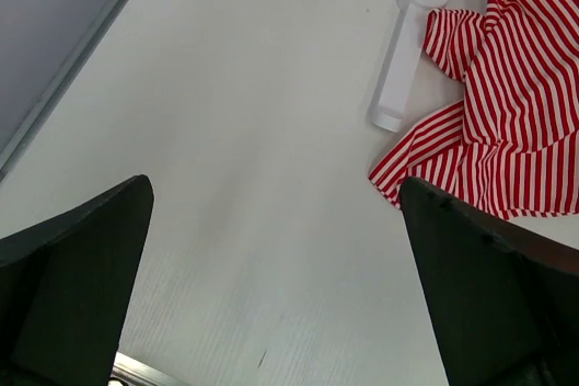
### Would you say the red-striped garment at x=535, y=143 is left or right of the gripper?
Hmm, right.

### By how much should the gripper move forward to bring its tips level with the red-striped garment in centimeters?
Roughly 18.5 centimeters.

